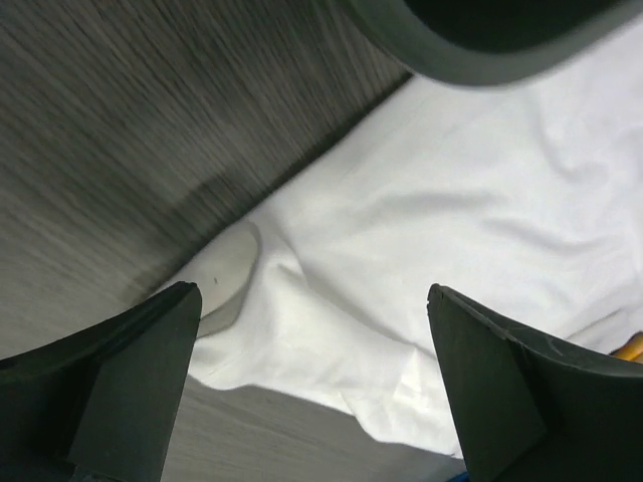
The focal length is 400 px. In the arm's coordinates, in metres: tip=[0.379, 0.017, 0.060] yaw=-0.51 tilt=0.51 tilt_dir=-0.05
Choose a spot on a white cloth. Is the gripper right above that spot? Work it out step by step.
White cloth: at (494, 195)
Going straight down, the gripper lands at: (275, 236)
Gap right in the image ≈ 0.137 m
Gap up in the image ≈ -0.013 m (as if seen from straight overhead; perspective puts the point's pixel above the landing spot)
Image right, in the arm's axes = (cos(yaw), sin(yaw)) = (cos(-0.51), sin(-0.51)) = (0.873, -0.488)
Image up, in the arm's axes = (-sin(yaw), cos(yaw)) = (0.488, 0.873)
Move = gap right × image right + gap up × image up = 0.137 × (0.873, -0.488) + (-0.013) × (0.488, 0.873) = (0.113, -0.078) m
Target = tip + move = (0.379, 0.017) + (0.113, -0.078) = (0.492, -0.061) m
Length of the move = √(0.113² + (-0.078)²) = 0.137 m
Lined up (within 0.02 m)? 0.137 ≥ 0.02, so no
